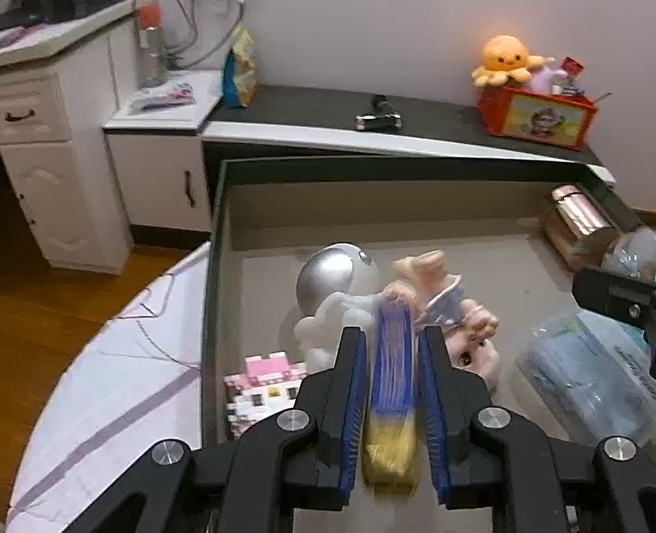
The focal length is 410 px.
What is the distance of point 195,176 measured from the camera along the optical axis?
3.527ft

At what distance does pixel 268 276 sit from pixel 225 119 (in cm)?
93.6

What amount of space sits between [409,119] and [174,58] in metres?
0.798

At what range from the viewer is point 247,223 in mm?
270

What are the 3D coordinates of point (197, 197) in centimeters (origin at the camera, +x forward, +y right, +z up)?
(112.8, -37.7, 19.0)

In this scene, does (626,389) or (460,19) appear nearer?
(626,389)

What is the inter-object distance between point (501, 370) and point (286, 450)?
0.582ft

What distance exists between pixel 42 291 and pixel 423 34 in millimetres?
1448

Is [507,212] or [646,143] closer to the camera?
[507,212]

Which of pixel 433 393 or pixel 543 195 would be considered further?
pixel 543 195

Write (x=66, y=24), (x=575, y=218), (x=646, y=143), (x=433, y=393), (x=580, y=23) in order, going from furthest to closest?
(x=646, y=143), (x=580, y=23), (x=66, y=24), (x=575, y=218), (x=433, y=393)

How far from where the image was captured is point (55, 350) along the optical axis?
3.204 feet

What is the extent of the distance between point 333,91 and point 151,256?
78.6 centimetres

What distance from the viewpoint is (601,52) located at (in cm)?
102.8

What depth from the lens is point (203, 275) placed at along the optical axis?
259 mm

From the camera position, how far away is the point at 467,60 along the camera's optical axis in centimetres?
113.1

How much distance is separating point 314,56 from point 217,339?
47.50 inches

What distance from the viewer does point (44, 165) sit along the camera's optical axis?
0.885m

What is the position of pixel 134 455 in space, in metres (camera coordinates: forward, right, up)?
(0.172, -0.097, -0.093)

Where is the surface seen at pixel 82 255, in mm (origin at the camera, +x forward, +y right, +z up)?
(1128, -768, 19)

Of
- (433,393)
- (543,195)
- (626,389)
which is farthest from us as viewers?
(543,195)

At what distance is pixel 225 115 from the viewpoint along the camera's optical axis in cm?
107.5

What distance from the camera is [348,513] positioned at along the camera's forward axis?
158mm
